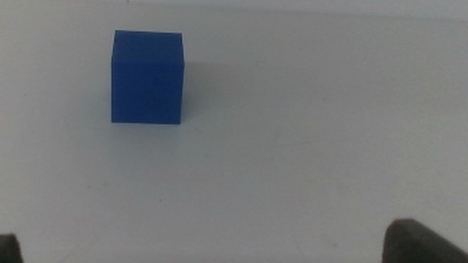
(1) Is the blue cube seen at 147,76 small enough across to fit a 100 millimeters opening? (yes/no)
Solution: Yes.
